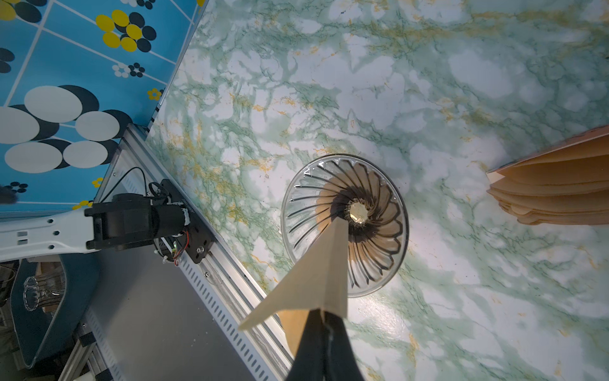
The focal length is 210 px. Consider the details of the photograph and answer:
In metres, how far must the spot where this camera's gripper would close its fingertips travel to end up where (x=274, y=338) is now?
0.37

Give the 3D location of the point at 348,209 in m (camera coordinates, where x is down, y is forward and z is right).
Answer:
(0.027, 0.245, 0.030)

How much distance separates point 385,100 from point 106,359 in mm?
893

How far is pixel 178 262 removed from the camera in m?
0.46

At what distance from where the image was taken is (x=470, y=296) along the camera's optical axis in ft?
0.90

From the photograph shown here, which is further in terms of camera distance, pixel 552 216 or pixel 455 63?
pixel 455 63

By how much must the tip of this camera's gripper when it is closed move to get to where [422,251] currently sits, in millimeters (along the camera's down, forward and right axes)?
(36, 204, 142)

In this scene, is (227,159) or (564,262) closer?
(564,262)

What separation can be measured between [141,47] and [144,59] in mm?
25

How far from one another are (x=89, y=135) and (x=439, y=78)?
0.77m

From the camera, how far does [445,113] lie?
0.963 ft

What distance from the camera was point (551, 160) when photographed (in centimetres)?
20.2

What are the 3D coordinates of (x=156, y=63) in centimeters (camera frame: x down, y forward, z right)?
(-28.8, 53.6, -41.9)

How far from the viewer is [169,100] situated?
1.681 feet

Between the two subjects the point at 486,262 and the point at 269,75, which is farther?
the point at 269,75

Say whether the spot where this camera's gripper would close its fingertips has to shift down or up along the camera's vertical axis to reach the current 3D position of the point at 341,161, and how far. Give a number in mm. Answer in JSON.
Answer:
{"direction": "up", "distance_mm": 69}

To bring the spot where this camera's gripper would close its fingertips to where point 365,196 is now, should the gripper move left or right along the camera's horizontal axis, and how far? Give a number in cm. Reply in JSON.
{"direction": "right", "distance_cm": 4.8}

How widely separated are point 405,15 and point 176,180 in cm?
54.5

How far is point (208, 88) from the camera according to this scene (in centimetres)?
46.6

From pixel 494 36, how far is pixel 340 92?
209 mm

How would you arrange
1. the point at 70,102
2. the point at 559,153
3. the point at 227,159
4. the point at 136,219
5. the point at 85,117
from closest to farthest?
the point at 559,153
the point at 136,219
the point at 227,159
the point at 70,102
the point at 85,117

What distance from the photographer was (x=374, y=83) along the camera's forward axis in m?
0.33

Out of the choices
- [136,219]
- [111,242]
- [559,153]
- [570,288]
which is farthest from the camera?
[136,219]

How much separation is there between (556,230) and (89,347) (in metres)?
1.03

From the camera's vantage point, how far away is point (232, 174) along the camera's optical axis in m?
0.43

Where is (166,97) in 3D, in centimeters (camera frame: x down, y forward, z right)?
(-19.9, 51.7, -38.0)

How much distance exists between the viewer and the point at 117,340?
0.55 metres
